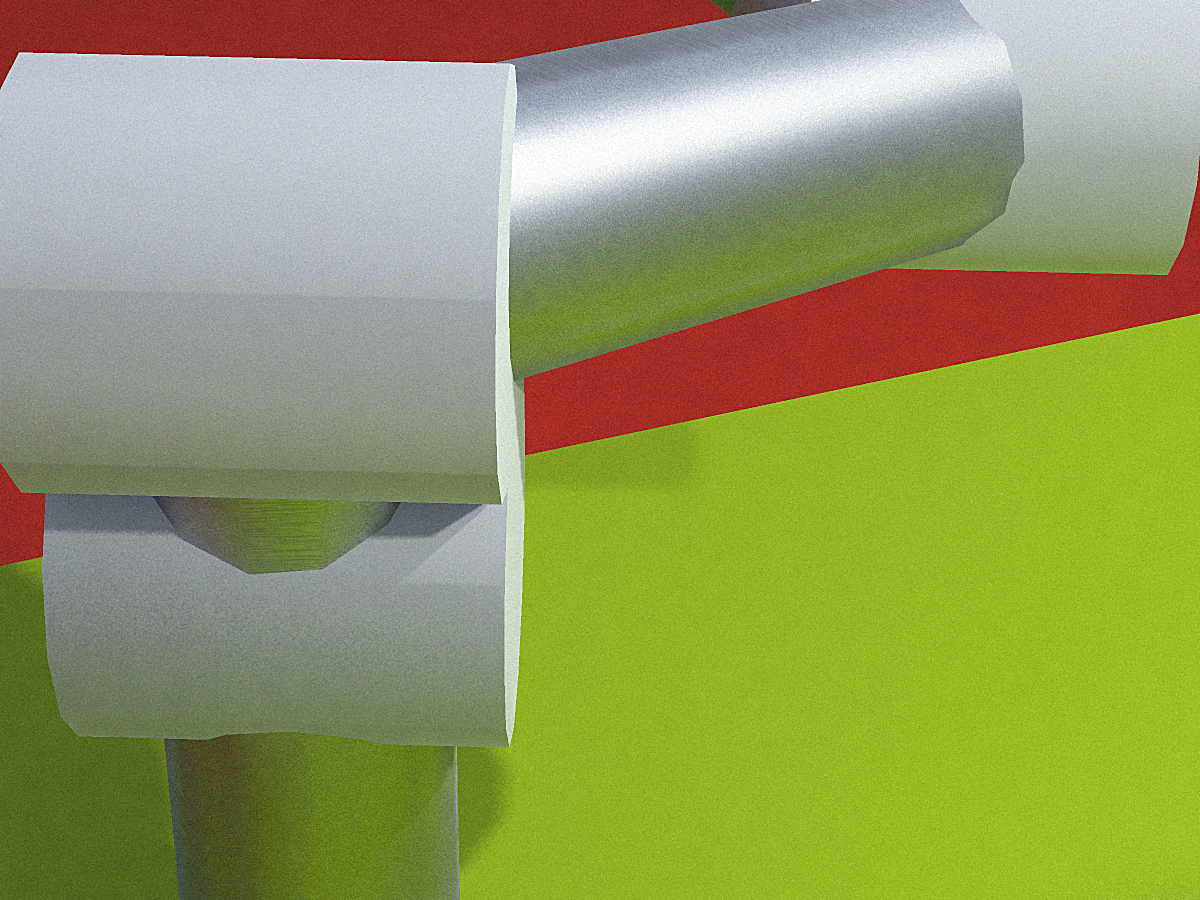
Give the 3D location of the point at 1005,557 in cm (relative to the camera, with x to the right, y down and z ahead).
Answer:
(15.1, 4.0, 97.6)

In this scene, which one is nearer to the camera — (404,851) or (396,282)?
(396,282)

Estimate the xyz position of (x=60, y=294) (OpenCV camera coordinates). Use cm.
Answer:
(-10.8, -3.1, 52.3)

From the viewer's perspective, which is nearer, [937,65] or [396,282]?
[396,282]

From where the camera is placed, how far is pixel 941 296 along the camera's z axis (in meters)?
2.551

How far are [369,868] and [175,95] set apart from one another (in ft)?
0.689

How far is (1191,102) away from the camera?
27.17 inches

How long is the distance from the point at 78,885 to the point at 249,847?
0.195 m

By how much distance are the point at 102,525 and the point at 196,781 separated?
0.278 feet

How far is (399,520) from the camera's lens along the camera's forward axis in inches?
23.13

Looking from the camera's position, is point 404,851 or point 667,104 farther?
point 404,851

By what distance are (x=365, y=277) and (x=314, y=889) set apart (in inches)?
7.53

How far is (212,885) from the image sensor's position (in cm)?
65.7

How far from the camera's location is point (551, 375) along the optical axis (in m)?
2.413

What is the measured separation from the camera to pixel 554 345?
0.594 m

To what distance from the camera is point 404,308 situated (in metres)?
0.522

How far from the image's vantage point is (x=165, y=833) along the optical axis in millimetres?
838

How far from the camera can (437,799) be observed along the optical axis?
0.657 meters

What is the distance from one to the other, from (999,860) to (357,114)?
0.401 metres

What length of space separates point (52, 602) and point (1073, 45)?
30.4 cm

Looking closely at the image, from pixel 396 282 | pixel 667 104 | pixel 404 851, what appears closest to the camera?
pixel 396 282

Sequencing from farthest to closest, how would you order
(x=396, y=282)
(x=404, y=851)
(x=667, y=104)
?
1. (x=404, y=851)
2. (x=667, y=104)
3. (x=396, y=282)

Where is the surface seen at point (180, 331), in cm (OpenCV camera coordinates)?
(-8.4, -2.4, 52.5)
